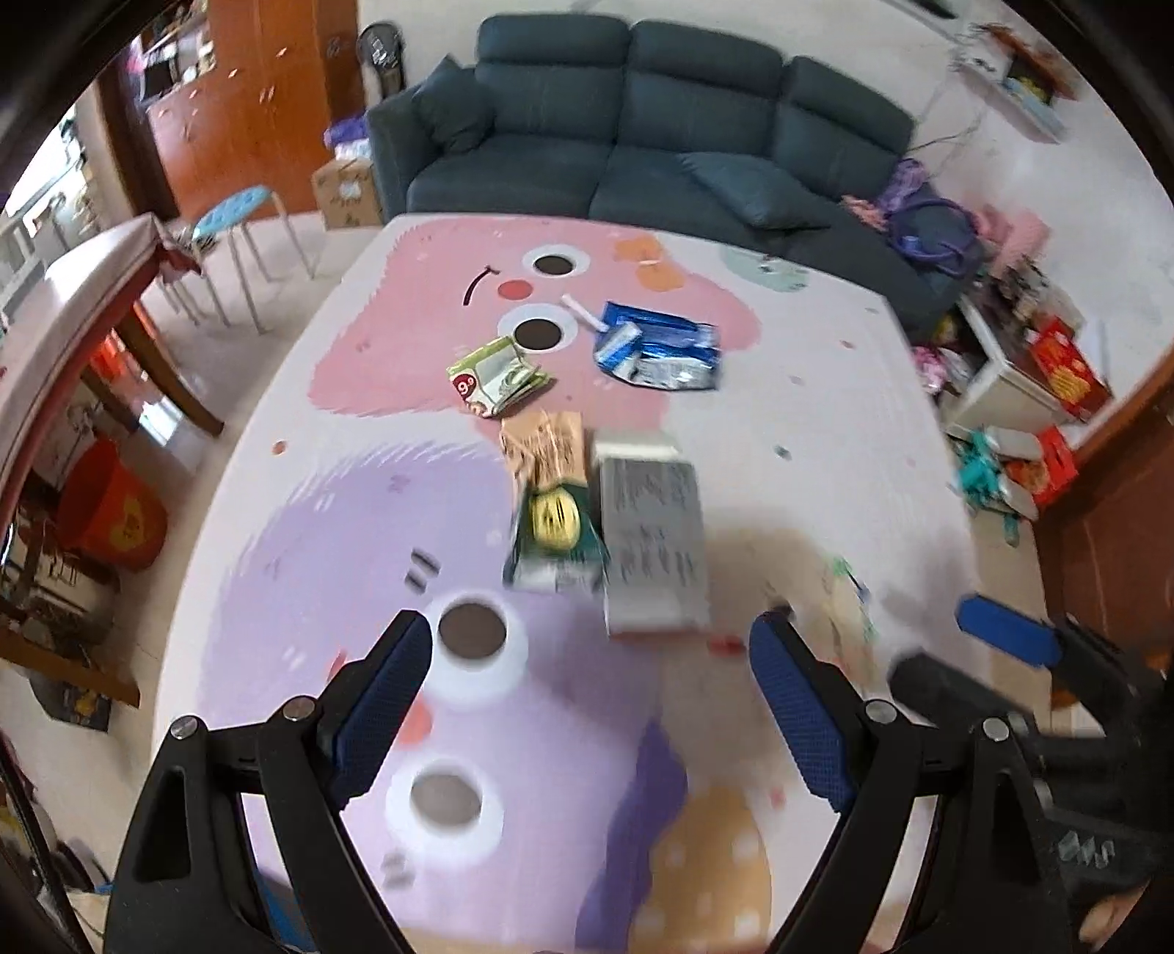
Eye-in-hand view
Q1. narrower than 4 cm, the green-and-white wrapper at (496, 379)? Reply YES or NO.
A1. NO

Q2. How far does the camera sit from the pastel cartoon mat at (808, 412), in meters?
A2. 0.352 m

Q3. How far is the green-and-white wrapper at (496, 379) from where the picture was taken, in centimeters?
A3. 31.7 cm

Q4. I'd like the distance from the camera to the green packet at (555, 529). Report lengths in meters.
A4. 0.244 m

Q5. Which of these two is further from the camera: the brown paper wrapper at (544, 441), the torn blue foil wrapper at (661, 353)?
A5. The torn blue foil wrapper

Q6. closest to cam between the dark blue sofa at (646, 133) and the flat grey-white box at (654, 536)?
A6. The flat grey-white box

